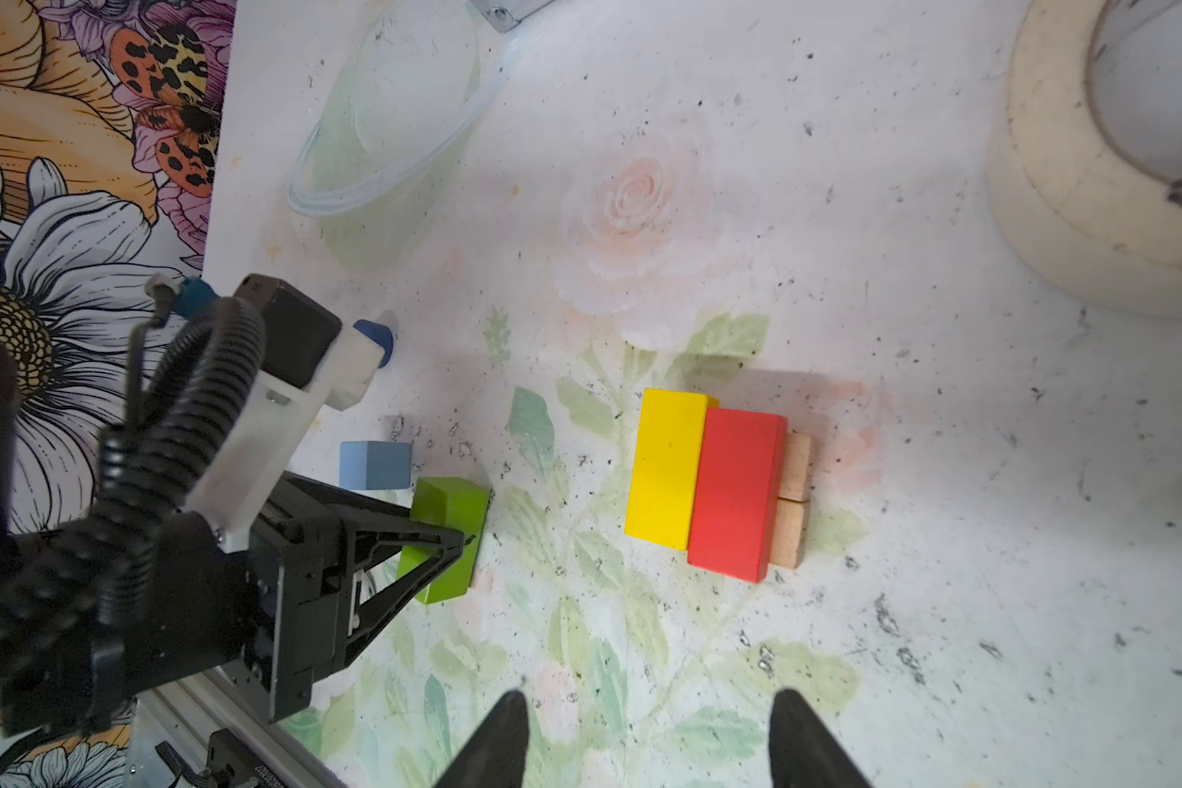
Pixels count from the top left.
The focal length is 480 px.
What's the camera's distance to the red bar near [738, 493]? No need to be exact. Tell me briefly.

18cm or so.

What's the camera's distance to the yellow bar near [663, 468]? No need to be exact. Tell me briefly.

20cm or so.

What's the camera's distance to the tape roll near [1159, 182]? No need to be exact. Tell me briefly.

13cm or so.

